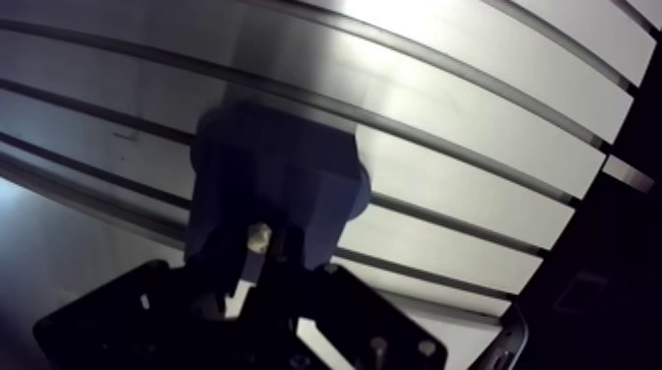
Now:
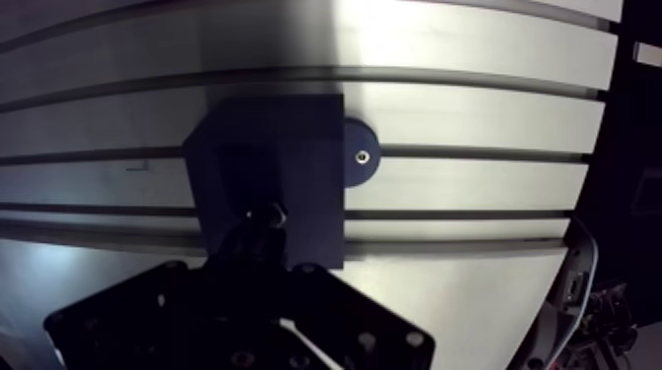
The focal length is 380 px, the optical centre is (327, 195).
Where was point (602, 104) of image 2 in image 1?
[572, 210]
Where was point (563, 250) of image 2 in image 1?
[498, 328]
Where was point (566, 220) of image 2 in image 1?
[508, 303]
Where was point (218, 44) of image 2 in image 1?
[253, 46]
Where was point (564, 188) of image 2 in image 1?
[515, 274]
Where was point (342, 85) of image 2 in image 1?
[355, 125]
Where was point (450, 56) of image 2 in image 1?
[458, 131]
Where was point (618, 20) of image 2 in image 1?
[611, 141]
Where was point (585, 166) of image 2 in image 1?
[540, 260]
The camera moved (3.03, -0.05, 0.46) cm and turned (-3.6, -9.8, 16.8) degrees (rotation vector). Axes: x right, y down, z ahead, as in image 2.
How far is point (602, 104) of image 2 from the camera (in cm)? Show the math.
Match in image 1: (572, 210)
Lens distortion: too large to triangulate
Depth ≈ 20.8 cm
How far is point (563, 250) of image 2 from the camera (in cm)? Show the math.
Match in image 1: (498, 328)
Lens distortion: too large to triangulate
Depth ≈ 26.4 cm
